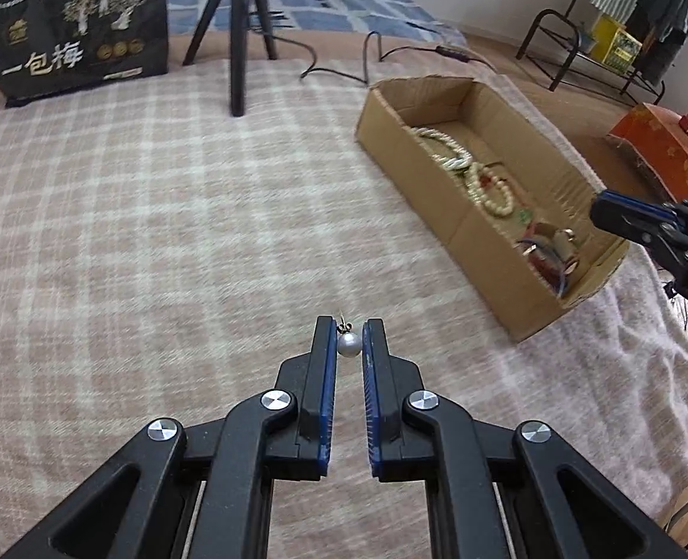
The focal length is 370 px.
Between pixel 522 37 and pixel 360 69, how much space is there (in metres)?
2.059

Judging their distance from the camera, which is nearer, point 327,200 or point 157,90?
point 327,200

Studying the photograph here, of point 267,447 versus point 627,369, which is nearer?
point 267,447

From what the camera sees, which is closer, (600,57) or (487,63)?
(487,63)

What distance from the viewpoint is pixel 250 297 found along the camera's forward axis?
23.9 cm

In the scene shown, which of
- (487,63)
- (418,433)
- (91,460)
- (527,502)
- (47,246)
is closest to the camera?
(527,502)

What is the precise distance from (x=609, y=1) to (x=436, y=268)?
2.122m

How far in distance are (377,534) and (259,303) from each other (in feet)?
0.551

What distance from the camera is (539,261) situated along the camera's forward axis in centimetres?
28.6

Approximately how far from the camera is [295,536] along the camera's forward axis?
172 mm

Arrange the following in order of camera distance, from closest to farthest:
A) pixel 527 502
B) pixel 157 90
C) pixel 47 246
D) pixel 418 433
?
pixel 527 502 → pixel 418 433 → pixel 47 246 → pixel 157 90

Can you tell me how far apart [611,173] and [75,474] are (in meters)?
1.715

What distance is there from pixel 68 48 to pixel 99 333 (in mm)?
326

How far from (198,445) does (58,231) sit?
250 millimetres

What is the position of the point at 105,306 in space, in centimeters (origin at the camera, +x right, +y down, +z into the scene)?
(-15.9, 2.3, 20.8)

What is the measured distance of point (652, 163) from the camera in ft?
3.772

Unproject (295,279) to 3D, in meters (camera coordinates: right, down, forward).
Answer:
(-0.034, 0.000, 0.254)

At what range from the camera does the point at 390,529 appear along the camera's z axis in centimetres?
18.4

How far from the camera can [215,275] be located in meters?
0.242

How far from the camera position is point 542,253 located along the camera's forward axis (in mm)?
285

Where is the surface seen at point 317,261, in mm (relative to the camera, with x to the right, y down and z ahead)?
(-19, -13, 266)

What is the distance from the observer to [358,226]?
11.47 inches

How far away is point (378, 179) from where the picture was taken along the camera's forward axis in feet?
1.061
